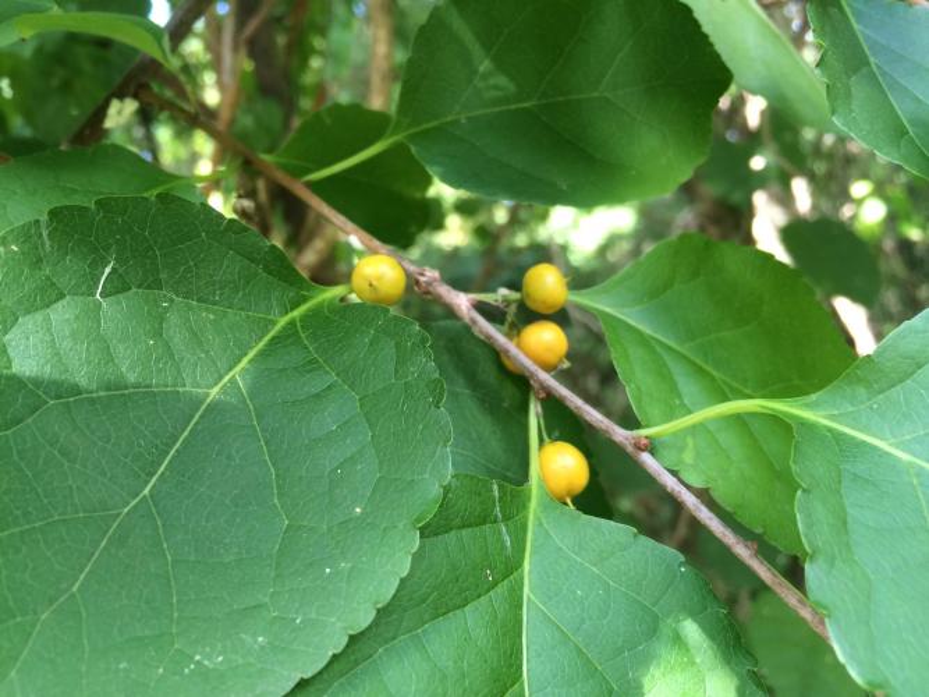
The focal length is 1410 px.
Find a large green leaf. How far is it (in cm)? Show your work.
Location: (539, 609)
Opposite edges: (385, 609), (731, 622)
Span in pixels = √((731 - 385)² + (622 - 609)²) = 346 px
Actual span ≈ 4.3 cm
Distance from the camera = focal length × actual span / span in pixels = 1410 × 4.3 / 346 = 17.5 cm
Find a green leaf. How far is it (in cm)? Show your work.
Location: (716, 360)
Opposite edges: (669, 243), (797, 552)
Span in pixels = √((797 - 669)² + (552 - 243)²) = 334 px
Actual span ≈ 5.0 cm
Distance from the camera = focal length × actual span / span in pixels = 1410 × 5.0 / 334 = 21.1 cm
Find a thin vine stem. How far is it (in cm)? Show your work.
Location: (521, 360)
Opposite edges: (142, 87), (828, 633)
Span in pixels = √((828 - 142)² + (633 - 87)²) = 877 px
Actual span ≈ 12.2 cm
Distance from the camera = focal length × actual span / span in pixels = 1410 × 12.2 / 877 = 19.6 cm
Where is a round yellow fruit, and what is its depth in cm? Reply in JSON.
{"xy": [563, 470], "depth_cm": 19.6}
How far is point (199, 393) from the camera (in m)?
0.173
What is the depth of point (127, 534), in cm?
16.1
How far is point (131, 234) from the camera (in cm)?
17.8
